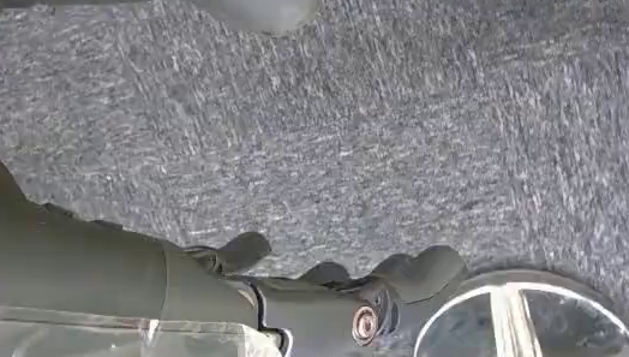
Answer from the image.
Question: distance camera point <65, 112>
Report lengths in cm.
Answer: approx. 81.9 centimeters

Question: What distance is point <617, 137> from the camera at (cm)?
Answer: approx. 61.4 centimeters

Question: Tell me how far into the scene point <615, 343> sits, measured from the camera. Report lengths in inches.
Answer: approx. 26.9 inches

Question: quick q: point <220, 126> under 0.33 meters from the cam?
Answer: no

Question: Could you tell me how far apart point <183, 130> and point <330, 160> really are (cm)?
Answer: approx. 22.7 centimeters

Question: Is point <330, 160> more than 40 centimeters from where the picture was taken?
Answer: yes

